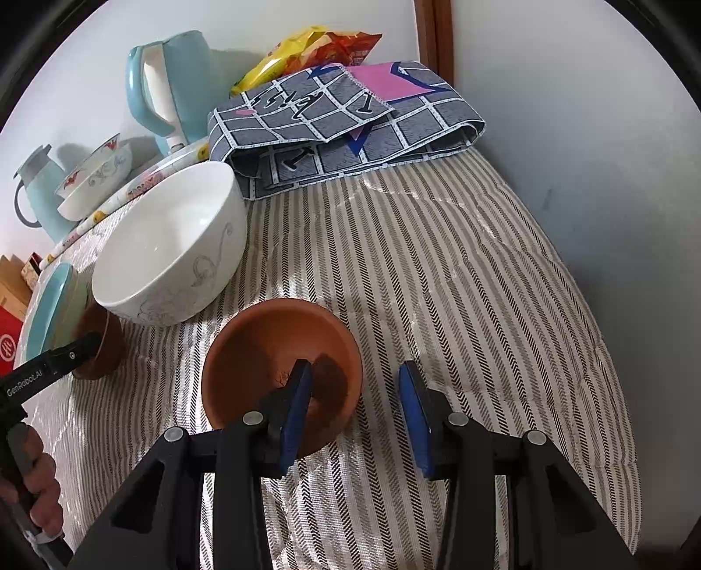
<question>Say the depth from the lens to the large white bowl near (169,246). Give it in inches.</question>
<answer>Approximately 6.8 in.</answer>
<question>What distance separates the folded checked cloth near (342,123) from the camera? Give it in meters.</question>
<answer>Maybe 0.212 m.</answer>
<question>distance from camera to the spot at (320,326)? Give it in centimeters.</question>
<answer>Its depth is about 11.7 cm.</answer>
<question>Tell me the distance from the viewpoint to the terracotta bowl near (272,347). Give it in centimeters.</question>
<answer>The depth is 12.4 cm.</answer>
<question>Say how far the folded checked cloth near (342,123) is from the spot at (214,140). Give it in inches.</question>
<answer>That's roughly 4.8 in.</answer>
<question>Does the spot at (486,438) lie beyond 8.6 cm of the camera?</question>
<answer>no</answer>
